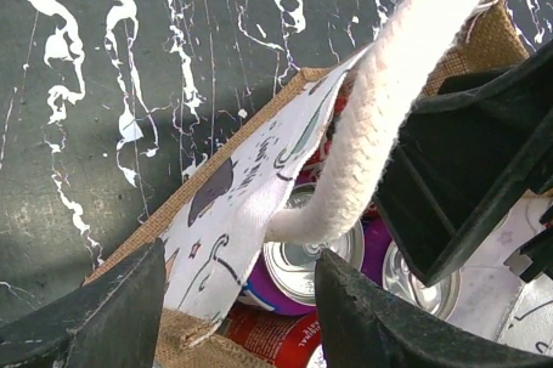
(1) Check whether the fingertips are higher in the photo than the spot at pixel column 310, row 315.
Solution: yes
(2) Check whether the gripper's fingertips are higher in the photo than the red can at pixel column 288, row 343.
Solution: yes
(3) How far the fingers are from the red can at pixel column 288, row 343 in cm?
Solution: approx. 8.0 centimetres
